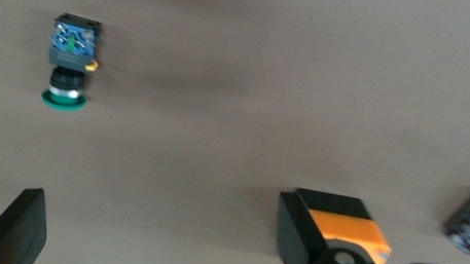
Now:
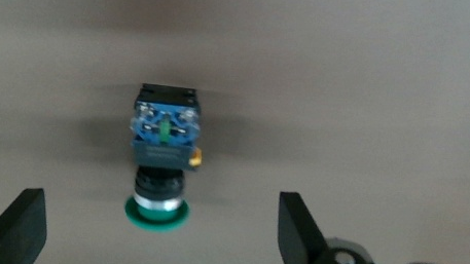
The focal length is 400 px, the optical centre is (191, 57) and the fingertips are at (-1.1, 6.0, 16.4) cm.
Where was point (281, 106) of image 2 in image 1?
[164, 44]
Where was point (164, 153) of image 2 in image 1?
[68, 58]
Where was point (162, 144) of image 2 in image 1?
[68, 52]
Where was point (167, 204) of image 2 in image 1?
[70, 93]
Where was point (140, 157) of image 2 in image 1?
[53, 58]
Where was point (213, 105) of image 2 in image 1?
[111, 35]
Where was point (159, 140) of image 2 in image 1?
[67, 49]
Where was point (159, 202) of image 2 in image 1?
[64, 91]
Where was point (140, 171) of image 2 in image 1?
[54, 69]
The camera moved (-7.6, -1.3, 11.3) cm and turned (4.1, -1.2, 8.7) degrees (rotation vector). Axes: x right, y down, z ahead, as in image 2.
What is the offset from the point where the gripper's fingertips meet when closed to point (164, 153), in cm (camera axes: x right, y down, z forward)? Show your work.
Match in image 1: (68, 58)
Lens distortion: small
Without the rotation = (68, 58) rotated by (-4.1, 1.2, -8.7) degrees = (80, 104)
Parallax in x = 80 - 164 = -84 px
Pixels from centre = 80 - 191 = -111 px
Depth = (focal length × move right - pixels from centre × move ahead) / parallax = (400 × (-7.6) - (-111) × 11.3) / (-84) = (-3040 - (-1254.3)) / (-84) = -1785.7 / (-84) = 21.3 cm
Right of the camera = (x - centre x) × depth / focal length = (164 - 191) × 21.3 / 400 = -1.4 cm
Down from the camera = (y - centre y) × depth / focal length = (153 - 57) × 21.3 / 400 = 5.1 cm
From the fingertips = (right, down, depth) - fingertips = (-1.4, 5.1, 21.3) - (-1.1, 6.0, 16.4) = (-0.3, -0.9, 4.9) cm
Between the fingers? no
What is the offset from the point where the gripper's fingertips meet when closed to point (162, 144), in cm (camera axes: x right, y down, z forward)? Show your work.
Match in image 1: (68, 52)
Lens distortion: small
Without the rotation = (68, 52) rotated by (-4.1, 1.2, -8.7) degrees = (80, 98)
Parallax in x = 80 - 162 = -82 px
Pixels from centre = 80 - 191 = -111 px
Depth = (focal length × move right - pixels from centre × move ahead) / parallax = (400 × (-7.6) - (-111) × 11.3) / (-82) = (-3040 - (-1254.3)) / (-82) = -1785.7 / (-82) = 21.8 cm
Right of the camera = (x - centre x) × depth / focal length = (162 - 191) × 21.8 / 400 = -1.6 cm
Down from the camera = (y - centre y) × depth / focal length = (144 - 57) × 21.8 / 400 = 4.7 cm
From the fingertips = (right, down, depth) - fingertips = (-1.6, 4.7, 21.8) - (-1.1, 6.0, 16.4) = (-0.5, -1.3, 5.4) cm
Between the fingers? no
